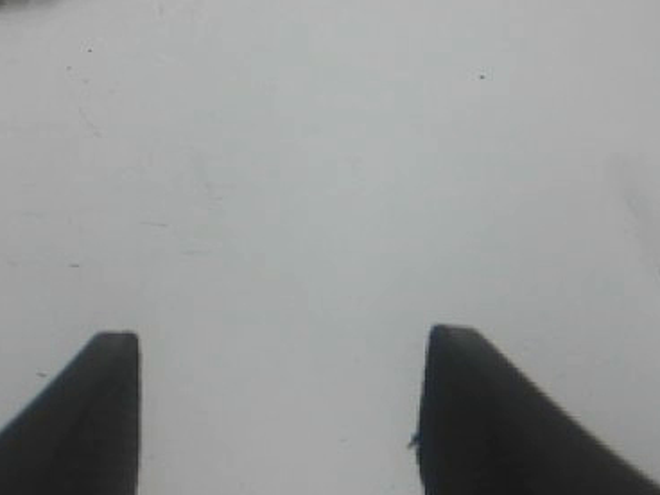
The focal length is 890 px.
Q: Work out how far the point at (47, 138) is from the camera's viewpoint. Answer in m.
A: 0.46 m
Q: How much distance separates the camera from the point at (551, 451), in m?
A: 0.09 m
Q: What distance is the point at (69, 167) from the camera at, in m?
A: 0.45 m
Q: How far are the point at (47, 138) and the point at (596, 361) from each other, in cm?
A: 29 cm
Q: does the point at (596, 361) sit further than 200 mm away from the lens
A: Yes
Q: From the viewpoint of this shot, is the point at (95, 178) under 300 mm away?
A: No
